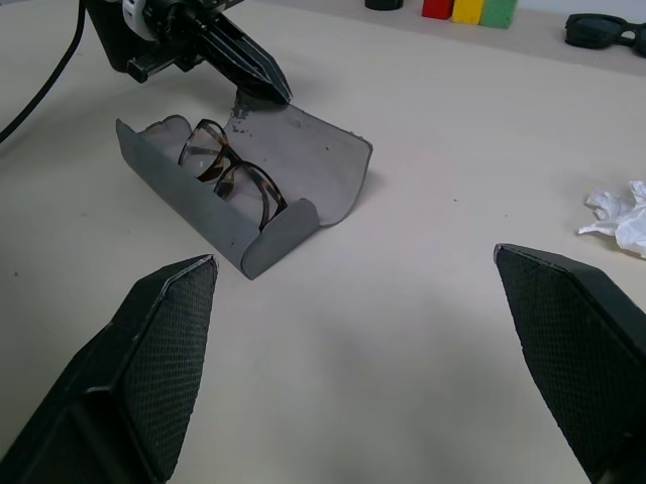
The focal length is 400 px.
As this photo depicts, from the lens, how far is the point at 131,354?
0.060m

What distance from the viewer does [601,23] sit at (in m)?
0.492

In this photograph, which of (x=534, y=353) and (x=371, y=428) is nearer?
(x=534, y=353)

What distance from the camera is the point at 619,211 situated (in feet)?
0.812

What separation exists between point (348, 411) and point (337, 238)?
0.364ft

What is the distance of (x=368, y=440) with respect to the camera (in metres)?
0.154

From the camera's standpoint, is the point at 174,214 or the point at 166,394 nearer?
the point at 166,394

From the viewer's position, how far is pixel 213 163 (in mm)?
292

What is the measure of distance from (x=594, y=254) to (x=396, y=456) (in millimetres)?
181

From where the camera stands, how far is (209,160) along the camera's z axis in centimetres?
29.4

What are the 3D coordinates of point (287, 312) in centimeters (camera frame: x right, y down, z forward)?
(-1.7, 3.7, 20.8)

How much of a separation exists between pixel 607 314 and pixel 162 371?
0.244 feet

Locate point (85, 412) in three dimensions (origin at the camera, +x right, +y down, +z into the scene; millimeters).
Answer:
(-33, 24, 55)

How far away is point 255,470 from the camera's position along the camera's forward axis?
153 millimetres

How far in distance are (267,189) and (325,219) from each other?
4.8 centimetres

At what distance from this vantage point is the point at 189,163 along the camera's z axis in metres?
0.294

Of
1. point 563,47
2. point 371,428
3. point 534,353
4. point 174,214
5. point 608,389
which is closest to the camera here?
point 608,389

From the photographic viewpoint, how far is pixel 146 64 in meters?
0.285

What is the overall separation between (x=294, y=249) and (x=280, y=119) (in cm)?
11.7

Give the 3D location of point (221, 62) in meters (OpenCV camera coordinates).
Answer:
(-0.073, -0.133, 0.292)

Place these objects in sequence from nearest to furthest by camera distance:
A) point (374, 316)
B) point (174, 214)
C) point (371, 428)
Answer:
1. point (371, 428)
2. point (374, 316)
3. point (174, 214)

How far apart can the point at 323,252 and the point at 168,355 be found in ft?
0.568
